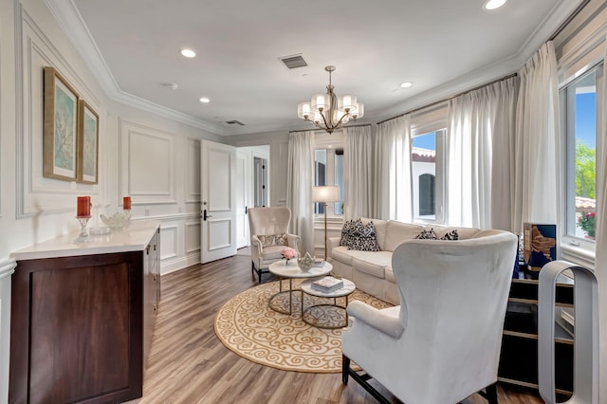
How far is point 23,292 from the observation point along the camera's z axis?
1.43 m

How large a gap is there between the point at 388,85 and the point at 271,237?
274cm

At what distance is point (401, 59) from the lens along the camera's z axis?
9.31 feet

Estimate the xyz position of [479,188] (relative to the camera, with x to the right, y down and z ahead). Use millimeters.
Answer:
(1962, -153, 3057)

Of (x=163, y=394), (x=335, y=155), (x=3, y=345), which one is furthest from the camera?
(x=335, y=155)

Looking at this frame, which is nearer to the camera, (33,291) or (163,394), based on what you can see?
(33,291)

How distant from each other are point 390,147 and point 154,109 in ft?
12.3

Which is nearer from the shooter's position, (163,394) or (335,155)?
(163,394)

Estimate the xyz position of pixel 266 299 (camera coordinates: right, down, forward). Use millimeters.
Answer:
(-452, 1173, 3307)

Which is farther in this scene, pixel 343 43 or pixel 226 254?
pixel 226 254

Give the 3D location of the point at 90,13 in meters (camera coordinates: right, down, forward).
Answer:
(-1.64, -1.45, 2.12)

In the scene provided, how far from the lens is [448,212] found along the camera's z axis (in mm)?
3572

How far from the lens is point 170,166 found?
4574 millimetres

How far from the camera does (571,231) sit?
7.47ft

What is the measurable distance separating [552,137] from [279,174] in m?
4.08

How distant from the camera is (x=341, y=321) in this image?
273cm

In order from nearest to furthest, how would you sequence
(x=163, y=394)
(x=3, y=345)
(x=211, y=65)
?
(x=3, y=345) < (x=163, y=394) < (x=211, y=65)

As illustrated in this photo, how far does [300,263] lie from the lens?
9.59ft

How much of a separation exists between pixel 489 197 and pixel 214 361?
3122 millimetres

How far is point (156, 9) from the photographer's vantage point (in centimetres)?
206

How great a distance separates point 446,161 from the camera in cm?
382

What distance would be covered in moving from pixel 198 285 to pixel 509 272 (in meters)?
3.55

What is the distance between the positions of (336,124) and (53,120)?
2523mm
